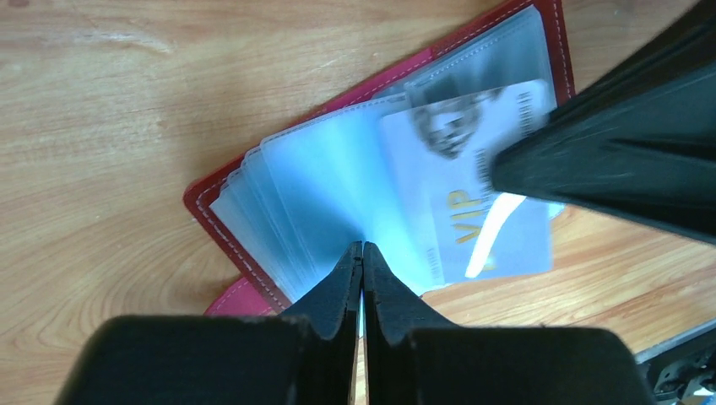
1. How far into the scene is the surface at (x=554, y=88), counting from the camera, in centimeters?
15.6 cm.
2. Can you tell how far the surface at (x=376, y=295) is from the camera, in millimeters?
89 mm.
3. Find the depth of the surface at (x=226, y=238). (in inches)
5.2 in.
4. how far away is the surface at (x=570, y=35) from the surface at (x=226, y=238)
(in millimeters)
163 mm.
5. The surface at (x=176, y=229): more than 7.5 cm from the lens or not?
Yes.
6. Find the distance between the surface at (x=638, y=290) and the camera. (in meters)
0.263 m.
